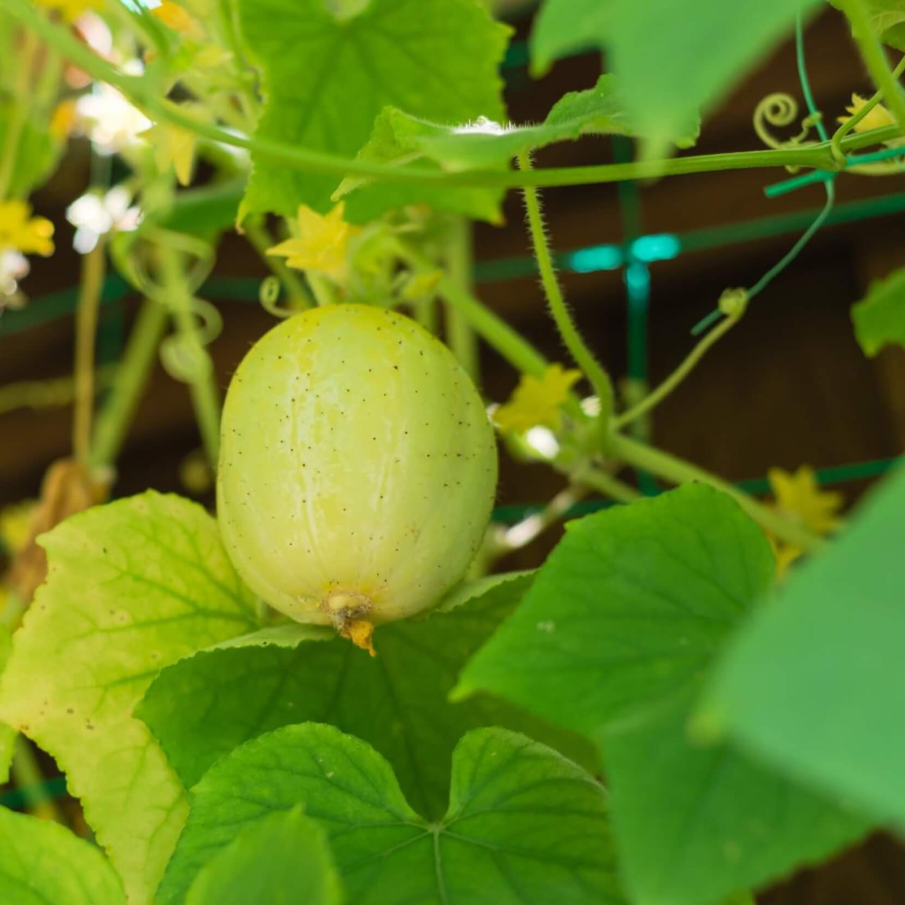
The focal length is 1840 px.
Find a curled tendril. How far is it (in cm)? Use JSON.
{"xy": [781, 118], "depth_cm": 47.2}
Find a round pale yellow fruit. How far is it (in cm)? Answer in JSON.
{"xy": [353, 468], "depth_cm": 40.5}
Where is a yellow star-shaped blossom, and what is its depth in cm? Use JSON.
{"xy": [7, 226], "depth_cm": 55.7}
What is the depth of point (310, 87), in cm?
44.7
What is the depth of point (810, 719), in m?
0.264
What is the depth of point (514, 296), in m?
0.660
